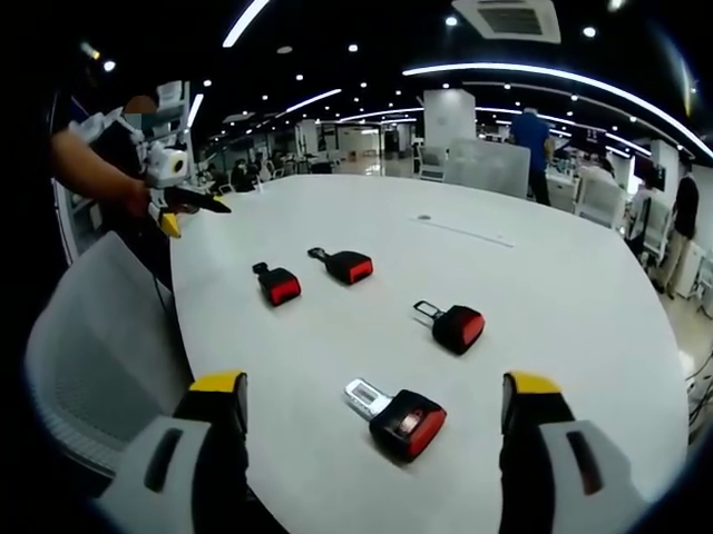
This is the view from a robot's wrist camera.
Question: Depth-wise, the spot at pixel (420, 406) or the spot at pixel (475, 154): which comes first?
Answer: the spot at pixel (420, 406)

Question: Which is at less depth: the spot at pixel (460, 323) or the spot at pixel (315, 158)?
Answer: the spot at pixel (460, 323)

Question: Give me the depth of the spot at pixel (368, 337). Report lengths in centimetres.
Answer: 26.1cm

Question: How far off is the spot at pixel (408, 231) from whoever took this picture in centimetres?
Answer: 52.9cm

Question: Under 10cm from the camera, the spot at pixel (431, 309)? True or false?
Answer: false

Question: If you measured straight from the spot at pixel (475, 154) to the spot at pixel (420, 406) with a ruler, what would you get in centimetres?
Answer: 122.6cm

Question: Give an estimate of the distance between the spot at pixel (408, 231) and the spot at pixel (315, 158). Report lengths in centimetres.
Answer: 594.1cm

